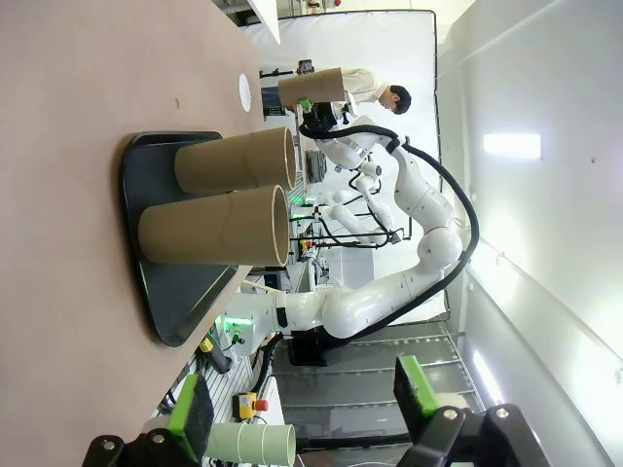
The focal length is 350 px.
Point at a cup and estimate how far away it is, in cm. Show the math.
Location: (238, 228)
Opposite edges: (213, 197), (213, 264)
Size in pixels = 264 - 197 = 67 px
True size ≈ 7.0 cm
Depth = focal length * true size / size in pixels = 350 * 7.0 / 67 = 36.6 cm
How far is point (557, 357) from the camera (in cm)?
201.9
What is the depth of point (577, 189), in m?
1.857
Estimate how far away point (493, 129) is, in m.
3.131
